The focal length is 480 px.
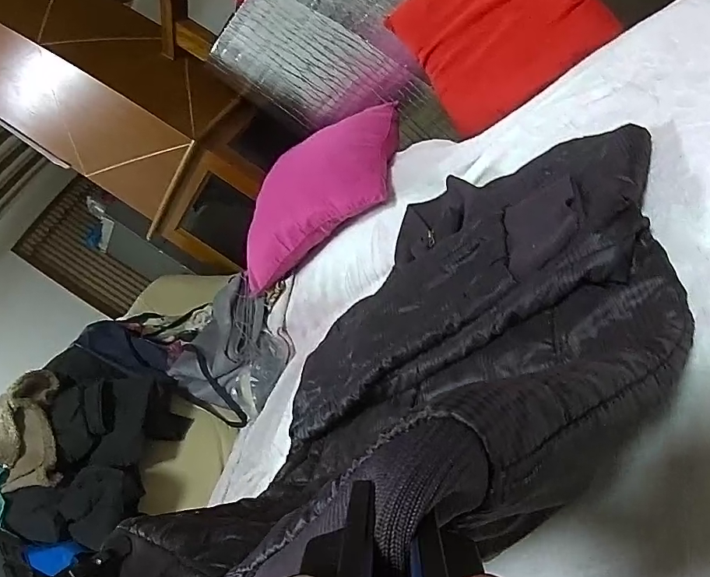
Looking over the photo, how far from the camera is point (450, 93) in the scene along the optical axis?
2.802 ft

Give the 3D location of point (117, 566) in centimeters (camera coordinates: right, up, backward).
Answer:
(-22.9, -24.6, -35.1)

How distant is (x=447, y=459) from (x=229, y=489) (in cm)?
82.9

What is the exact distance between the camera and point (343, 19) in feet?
3.187

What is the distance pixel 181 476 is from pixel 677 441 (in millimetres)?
918

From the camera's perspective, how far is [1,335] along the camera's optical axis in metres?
3.578

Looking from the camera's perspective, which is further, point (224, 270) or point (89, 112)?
point (224, 270)

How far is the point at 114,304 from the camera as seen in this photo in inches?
166.98

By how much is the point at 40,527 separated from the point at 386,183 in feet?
2.947

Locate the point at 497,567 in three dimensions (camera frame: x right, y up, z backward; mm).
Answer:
(92, -179, -263)

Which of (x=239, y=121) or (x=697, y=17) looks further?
(x=239, y=121)

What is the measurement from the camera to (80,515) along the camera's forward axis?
0.701m

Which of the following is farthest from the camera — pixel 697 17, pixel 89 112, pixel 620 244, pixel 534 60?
pixel 89 112

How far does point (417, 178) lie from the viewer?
78.5 centimetres

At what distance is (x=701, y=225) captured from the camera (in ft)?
0.910

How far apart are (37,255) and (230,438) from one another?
4.300 m

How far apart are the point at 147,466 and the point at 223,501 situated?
0.619 ft

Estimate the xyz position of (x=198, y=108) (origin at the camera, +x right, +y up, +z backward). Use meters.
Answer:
(-0.407, 0.477, -1.142)

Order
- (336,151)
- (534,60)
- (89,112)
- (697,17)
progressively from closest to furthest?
(697,17), (534,60), (336,151), (89,112)

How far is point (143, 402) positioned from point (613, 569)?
892mm

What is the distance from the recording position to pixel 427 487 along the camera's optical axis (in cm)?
10.3

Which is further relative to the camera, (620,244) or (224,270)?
(224,270)

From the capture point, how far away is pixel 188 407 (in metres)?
0.973
